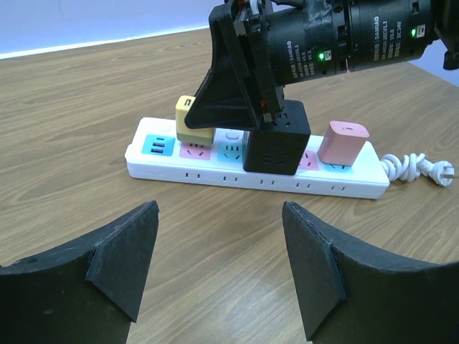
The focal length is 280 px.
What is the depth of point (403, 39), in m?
0.183
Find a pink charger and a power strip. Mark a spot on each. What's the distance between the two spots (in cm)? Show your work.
Pink charger: pixel (345, 139), depth ≈ 29.1 cm
Power strip: pixel (156, 157), depth ≈ 30.2 cm
Gap across the image ≈ 20.0 cm
Depth gap = 30.2 − 29.1 = 1.1 cm
Distance = √(gap across the image² + depth gap²) = √(20.0² + 1.1²) = 20.0 cm
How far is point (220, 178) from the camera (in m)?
0.314
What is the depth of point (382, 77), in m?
0.574
